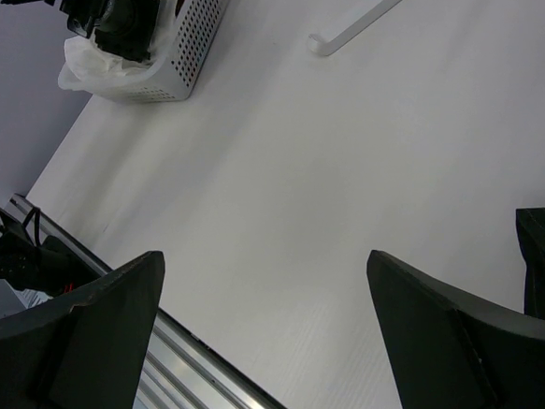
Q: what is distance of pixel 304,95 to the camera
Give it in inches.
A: Approximately 20.1 inches.
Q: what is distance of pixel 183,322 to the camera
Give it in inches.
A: Approximately 18.0 inches.
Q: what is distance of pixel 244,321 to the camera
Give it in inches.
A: Approximately 16.6 inches.
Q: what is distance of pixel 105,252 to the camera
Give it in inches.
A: Approximately 22.6 inches.
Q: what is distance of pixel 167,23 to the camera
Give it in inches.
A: Approximately 21.0 inches.
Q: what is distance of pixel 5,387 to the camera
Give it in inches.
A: Approximately 2.4 inches.
